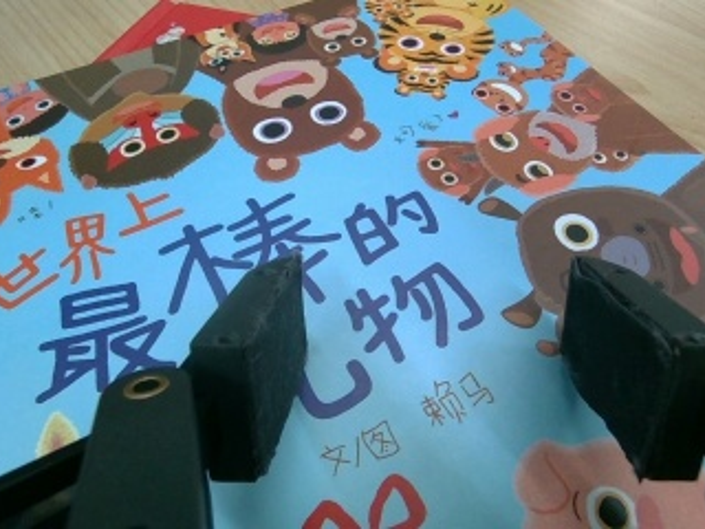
Q: Compute the depth of the surface at (307, 115) in camera coordinates. (Unit: mm)
A: 153 millimeters.
Q: Compute the depth of the cover @ (393, 177) in camera coordinates. (Unit: mm)
A: 136 millimeters.
Q: Compute the depth of the surface at (186, 265) in camera coordinates. (Unit: mm)
A: 125 millimeters.
Q: Compute the depth of the surface at (280, 203) in camera coordinates. (Unit: mm)
A: 133 millimeters.
